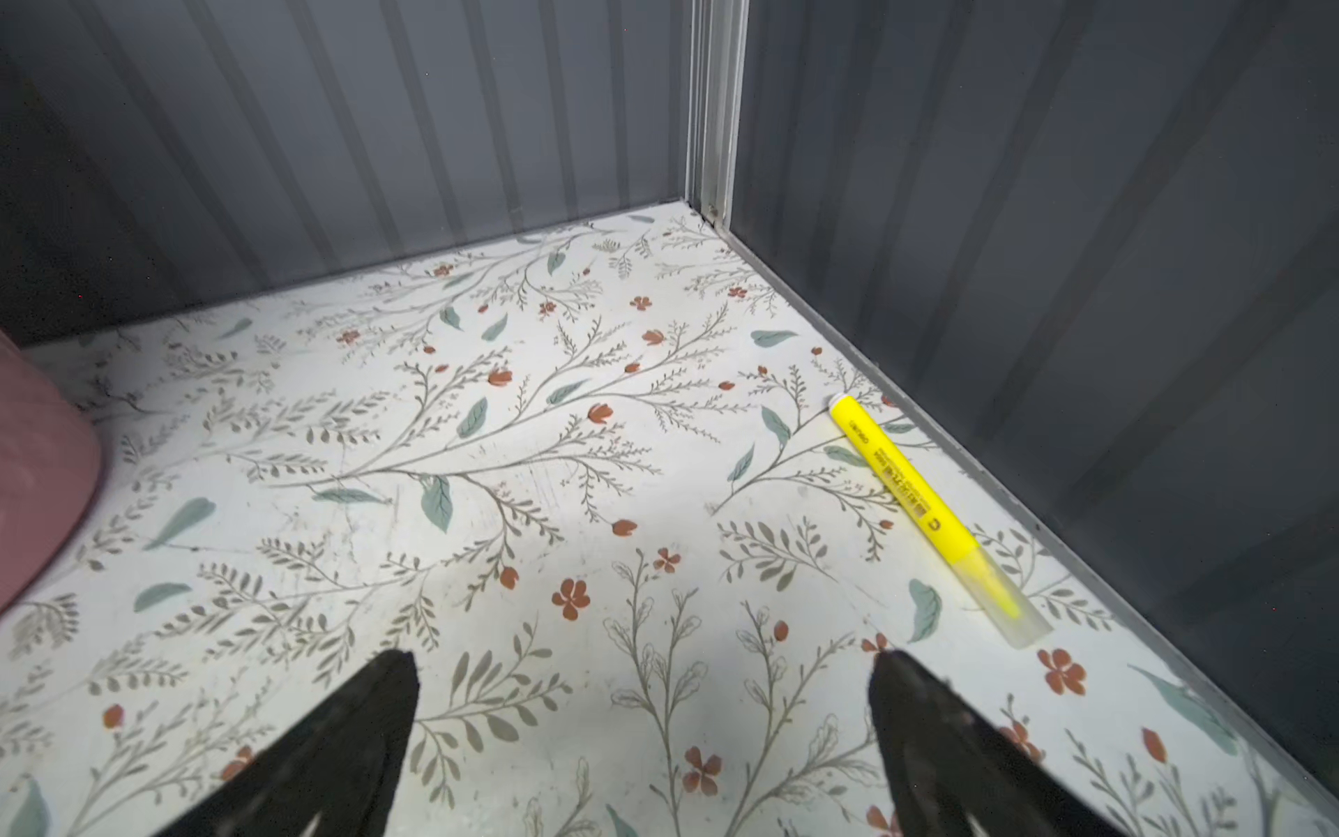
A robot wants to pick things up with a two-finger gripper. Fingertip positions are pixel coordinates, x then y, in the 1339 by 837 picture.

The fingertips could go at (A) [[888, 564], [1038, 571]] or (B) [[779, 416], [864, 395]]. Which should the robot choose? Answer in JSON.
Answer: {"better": "A", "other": "off_balance"}

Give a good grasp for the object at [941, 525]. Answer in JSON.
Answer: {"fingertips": [[874, 523], [964, 502]]}

